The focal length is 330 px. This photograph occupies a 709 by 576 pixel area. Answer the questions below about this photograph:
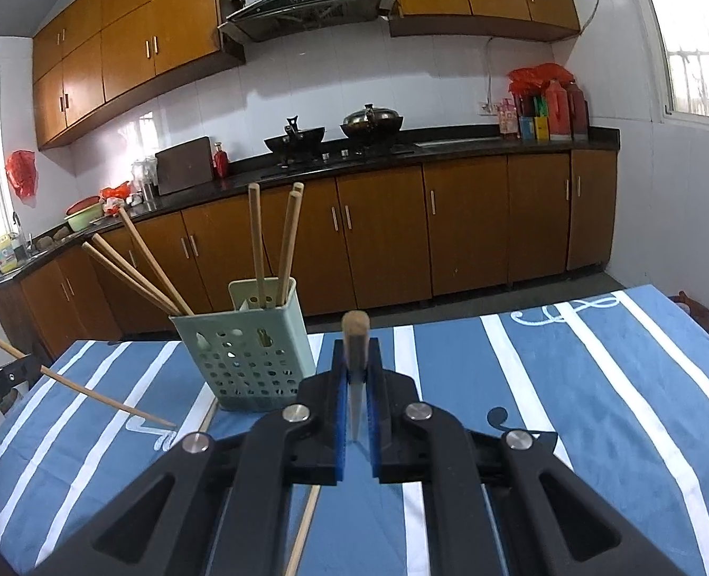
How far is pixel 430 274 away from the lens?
60.84 inches

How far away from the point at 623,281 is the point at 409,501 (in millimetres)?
1935

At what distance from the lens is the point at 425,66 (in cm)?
155.5

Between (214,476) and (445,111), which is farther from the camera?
(445,111)

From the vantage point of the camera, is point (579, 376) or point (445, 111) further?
point (445, 111)

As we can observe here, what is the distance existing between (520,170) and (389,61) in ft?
3.255

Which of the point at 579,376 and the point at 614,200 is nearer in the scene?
the point at 579,376

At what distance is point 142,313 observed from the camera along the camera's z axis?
1.628 metres

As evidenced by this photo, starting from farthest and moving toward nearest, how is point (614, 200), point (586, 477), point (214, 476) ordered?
point (614, 200) > point (586, 477) > point (214, 476)

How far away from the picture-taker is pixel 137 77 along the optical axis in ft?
3.930

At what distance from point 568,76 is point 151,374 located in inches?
90.44

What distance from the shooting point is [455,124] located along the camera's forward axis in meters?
1.712

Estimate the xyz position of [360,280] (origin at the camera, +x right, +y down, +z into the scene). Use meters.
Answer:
(0.029, -0.037, 1.551)

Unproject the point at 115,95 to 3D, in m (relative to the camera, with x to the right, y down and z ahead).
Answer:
(-1.378, -1.071, 1.228)

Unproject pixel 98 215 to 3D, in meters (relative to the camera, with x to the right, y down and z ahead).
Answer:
(-1.755, -0.467, 1.669)

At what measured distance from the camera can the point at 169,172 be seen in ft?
5.705

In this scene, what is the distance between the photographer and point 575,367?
0.327 metres

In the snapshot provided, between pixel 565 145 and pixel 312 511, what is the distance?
173.1 cm

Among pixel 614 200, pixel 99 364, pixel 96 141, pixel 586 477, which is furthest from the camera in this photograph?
pixel 96 141

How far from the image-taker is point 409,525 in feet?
0.697

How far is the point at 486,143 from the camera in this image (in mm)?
1421

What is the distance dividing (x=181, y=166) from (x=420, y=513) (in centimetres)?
211.9

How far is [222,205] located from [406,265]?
900mm
